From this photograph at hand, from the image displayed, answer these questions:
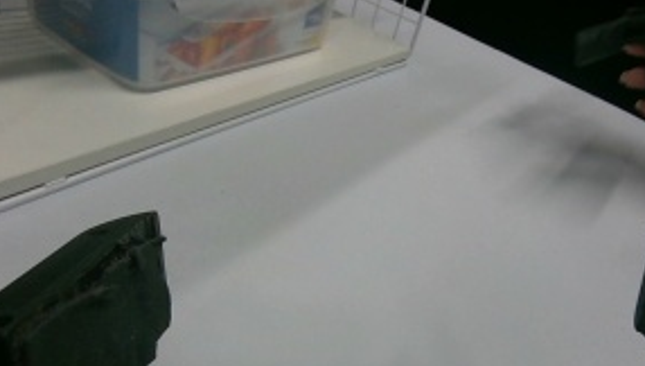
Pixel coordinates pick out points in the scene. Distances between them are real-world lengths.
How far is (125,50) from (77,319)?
0.246m

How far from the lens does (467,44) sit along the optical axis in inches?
22.97

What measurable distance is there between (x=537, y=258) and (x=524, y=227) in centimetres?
2.9

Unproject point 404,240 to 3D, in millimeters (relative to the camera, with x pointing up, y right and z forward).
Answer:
(-31, 45, 260)

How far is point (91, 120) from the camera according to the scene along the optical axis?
0.262 m

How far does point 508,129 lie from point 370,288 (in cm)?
24.6

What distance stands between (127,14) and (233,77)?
3.37 inches

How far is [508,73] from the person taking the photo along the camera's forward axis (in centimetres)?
53.1

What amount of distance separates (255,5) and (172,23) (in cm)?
5.9

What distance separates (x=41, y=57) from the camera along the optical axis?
0.988 ft

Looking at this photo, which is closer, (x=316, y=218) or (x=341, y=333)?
(x=341, y=333)

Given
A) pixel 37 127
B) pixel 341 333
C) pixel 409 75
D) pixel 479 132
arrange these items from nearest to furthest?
1. pixel 341 333
2. pixel 37 127
3. pixel 479 132
4. pixel 409 75

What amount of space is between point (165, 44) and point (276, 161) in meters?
0.088

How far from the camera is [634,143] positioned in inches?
17.83

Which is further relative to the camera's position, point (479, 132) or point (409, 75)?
point (409, 75)

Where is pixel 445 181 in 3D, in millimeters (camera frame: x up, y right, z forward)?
(1, 81, 318)

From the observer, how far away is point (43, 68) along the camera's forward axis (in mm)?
293

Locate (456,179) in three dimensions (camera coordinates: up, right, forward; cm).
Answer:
(0.2, 9.1, 32.5)

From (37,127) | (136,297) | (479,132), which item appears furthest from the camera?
(479,132)

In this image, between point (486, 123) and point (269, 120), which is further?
point (486, 123)

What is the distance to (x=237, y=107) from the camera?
310mm

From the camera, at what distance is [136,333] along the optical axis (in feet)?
0.246

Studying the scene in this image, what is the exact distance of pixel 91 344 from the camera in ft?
0.210
